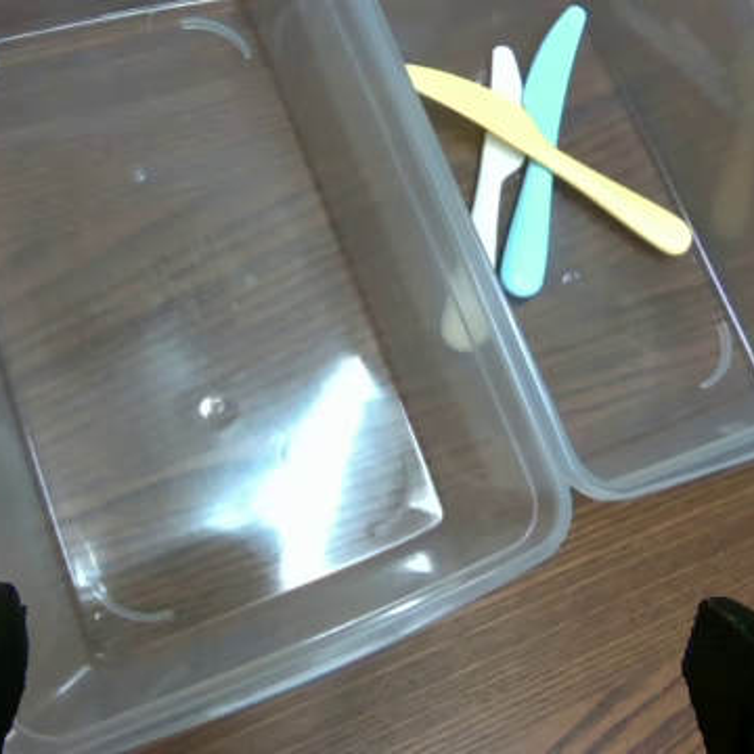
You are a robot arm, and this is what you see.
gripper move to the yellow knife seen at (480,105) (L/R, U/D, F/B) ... right by 6.0 centimetres / up by 4.5 centimetres / forward by 30.2 centimetres
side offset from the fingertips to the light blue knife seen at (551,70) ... right by 10.1 centimetres
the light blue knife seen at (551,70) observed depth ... 36.4 centimetres
